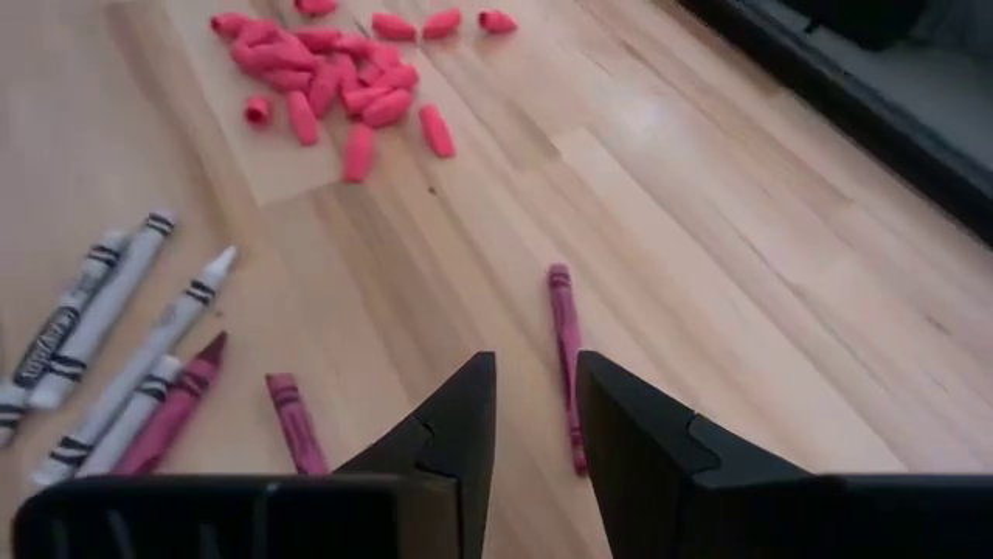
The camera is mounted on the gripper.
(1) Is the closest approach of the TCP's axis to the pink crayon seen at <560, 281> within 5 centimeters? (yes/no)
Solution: Yes
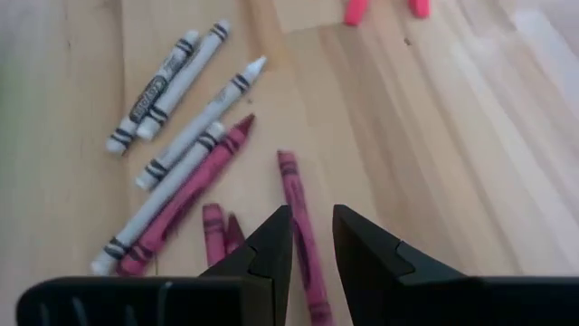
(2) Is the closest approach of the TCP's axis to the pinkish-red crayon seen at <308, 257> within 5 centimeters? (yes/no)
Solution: Yes
